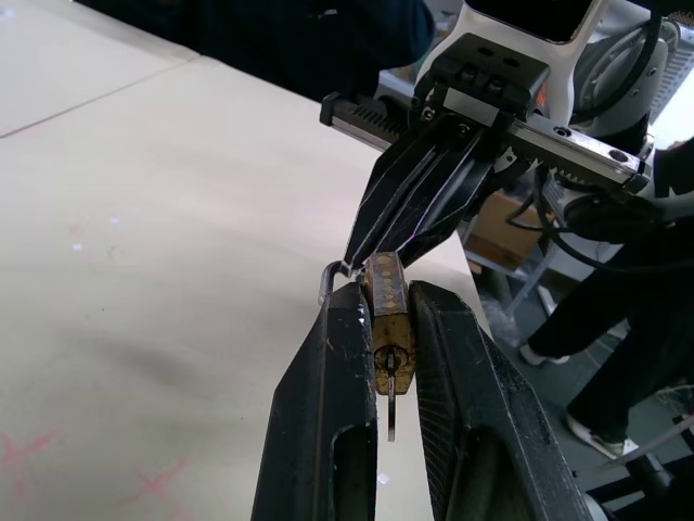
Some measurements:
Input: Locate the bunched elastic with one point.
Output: Bunched elastic not found
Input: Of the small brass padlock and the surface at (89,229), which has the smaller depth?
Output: small brass padlock
